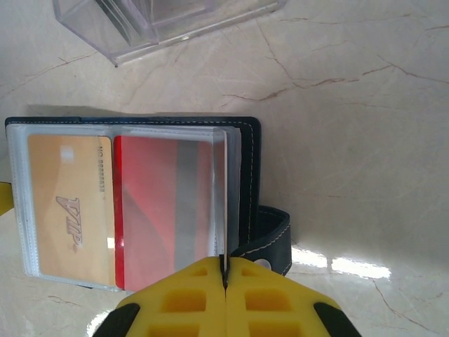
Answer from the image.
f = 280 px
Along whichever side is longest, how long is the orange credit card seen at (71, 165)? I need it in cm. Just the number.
8.3
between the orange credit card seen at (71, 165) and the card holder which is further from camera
orange credit card
